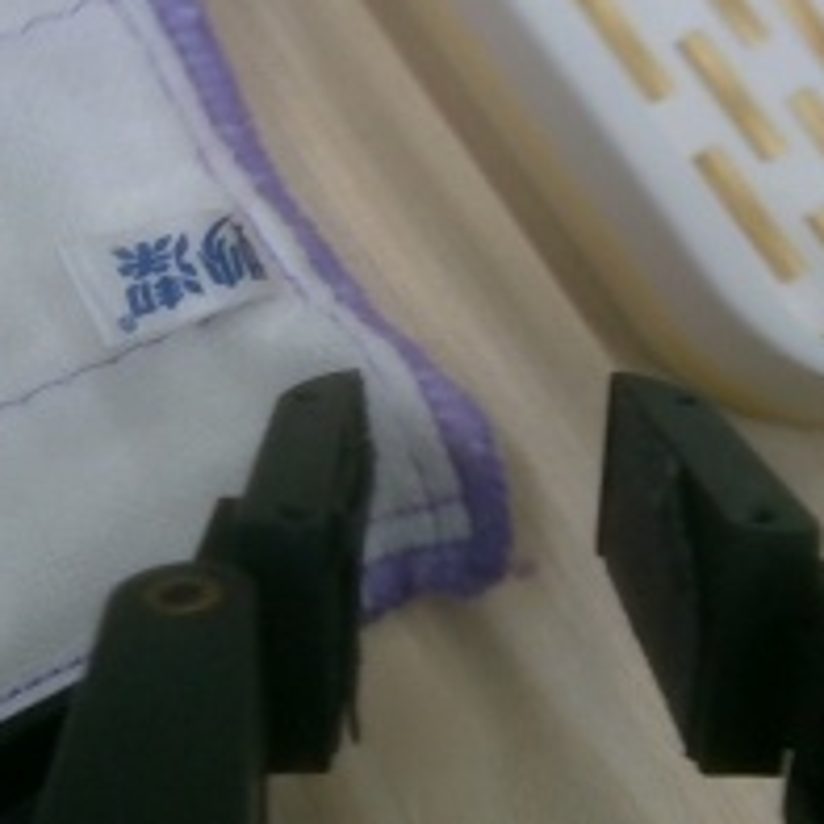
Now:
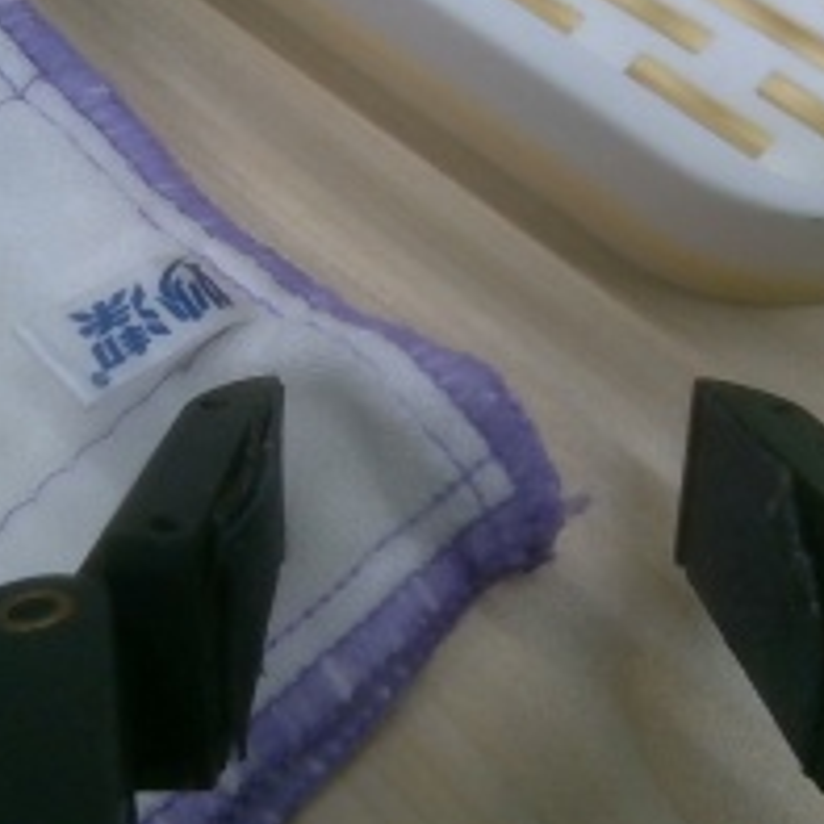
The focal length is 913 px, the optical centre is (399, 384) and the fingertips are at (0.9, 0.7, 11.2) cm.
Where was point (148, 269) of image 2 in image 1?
[196, 220]
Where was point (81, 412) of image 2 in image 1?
[93, 337]
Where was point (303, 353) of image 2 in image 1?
[318, 346]
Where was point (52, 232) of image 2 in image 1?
[108, 150]
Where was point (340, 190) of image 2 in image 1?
[391, 173]
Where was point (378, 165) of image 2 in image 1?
[433, 158]
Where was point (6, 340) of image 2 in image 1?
[37, 245]
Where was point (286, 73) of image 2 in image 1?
[372, 32]
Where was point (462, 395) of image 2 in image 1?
[452, 435]
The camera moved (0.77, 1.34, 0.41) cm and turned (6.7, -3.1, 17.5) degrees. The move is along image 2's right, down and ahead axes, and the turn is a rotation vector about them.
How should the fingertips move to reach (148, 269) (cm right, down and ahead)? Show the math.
Match in image 1: (196, 220)
Lens distortion: small
With the camera's turn undone = (196, 220) rotated by (-6.7, 3.1, -17.5) degrees = (225, 387)
Shift in y = 387 - 269 = 118 px
Pixels from centre = 387 - 384 = 3 px
Depth = (focal length × move down - pixels from centre × move ahead) / shift = (913 × 1.34 - 3 × 0.41) / 118 = (1223.42 - 1.23) / 118 = 1222.19 / 118 = 10.4 cm
Right of the camera = (x - centre x) × depth / focal length = (148 - 399) × 10.4 / 913 = -2.9 cm
Down from the camera = (y - centre y) × depth / focal length = (269 - 384) × 10.4 / 913 = -1.3 cm
Offset = (right, down, depth) - fingertips = (-2.9, -1.3, 10.4) - (0.9, 0.7, 11.2) = (-3.8, -2.0, -0.8) cm
Would the fingertips close on that exact spot? no
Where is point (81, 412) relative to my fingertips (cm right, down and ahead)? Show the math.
Match in image 1: (93, 337)
Lens distortion: small
With the camera's turn undone = (93, 337) rotated by (-6.7, 3.1, -17.5) degrees = (161, 528)
Shift in y = 528 - 412 = 116 px
Pixels from centre = 528 - 384 = 144 px
Depth = (focal length × move down - pixels from centre × move ahead) / shift = (913 × 1.34 - 144 × 0.41) / 116 = (1223.42 - 59.04) / 116 = 1164.38 / 116 = 10.0 cm
Right of the camera = (x - centre x) × depth / focal length = (81 - 399) × 10.0 / 913 = -3.5 cm
Down from the camera = (y - centre y) × depth / focal length = (412 - 384) × 10.0 / 913 = 0.3 cm
Offset = (right, down, depth) - fingertips = (-3.5, 0.3, 10.0) - (0.9, 0.7, 11.2) = (-4.4, -0.4, -1.2) cm
Would the fingertips close on that exact spot? maybe
